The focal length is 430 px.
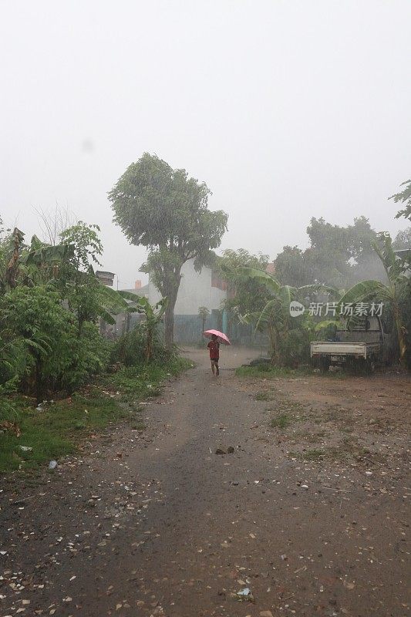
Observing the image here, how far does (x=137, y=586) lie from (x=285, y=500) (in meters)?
1.83

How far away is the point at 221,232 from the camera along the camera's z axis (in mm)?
25266

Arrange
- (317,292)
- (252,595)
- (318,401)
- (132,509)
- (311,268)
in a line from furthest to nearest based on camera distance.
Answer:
(311,268), (317,292), (318,401), (132,509), (252,595)

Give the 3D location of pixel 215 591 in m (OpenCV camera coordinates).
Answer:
(0.07, 1.86, 2.85)

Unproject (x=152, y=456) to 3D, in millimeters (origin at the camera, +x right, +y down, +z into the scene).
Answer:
(-700, 1943, 5699)

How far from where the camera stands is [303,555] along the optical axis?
325 cm

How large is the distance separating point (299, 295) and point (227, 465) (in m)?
12.3

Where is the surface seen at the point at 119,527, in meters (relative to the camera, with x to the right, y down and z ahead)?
(-0.74, 1.88, 3.73)

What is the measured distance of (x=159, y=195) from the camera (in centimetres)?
2352

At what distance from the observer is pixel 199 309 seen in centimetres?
2898

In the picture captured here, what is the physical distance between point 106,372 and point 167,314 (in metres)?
12.8

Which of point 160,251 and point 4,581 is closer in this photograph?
point 4,581

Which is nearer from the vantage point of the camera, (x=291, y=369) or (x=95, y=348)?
(x=95, y=348)

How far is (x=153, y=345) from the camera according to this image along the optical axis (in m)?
13.6

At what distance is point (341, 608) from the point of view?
8.77 ft

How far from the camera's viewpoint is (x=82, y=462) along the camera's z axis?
5.32 meters

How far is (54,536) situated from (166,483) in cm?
144

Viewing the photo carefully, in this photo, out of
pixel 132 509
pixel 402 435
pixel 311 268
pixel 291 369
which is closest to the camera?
pixel 132 509

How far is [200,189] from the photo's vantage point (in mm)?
24906

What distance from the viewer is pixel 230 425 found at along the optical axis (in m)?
7.33

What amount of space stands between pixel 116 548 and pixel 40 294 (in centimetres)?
507

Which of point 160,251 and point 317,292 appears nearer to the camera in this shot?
point 317,292

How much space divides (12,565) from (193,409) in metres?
5.54
